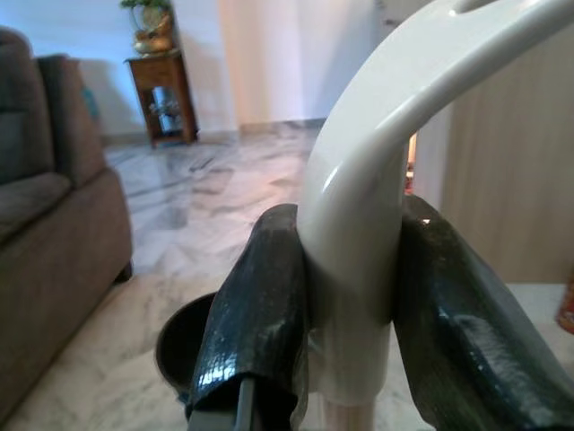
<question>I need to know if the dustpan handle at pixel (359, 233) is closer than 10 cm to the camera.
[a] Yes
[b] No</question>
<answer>[a]</answer>
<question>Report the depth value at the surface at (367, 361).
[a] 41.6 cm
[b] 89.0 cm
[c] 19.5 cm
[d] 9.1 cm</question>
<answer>[d]</answer>
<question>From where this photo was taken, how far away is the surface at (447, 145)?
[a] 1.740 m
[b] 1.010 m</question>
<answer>[b]</answer>
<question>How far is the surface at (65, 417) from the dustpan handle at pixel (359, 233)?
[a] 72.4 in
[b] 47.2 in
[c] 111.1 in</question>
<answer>[b]</answer>
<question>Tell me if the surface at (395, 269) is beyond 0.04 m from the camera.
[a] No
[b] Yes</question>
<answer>[b]</answer>
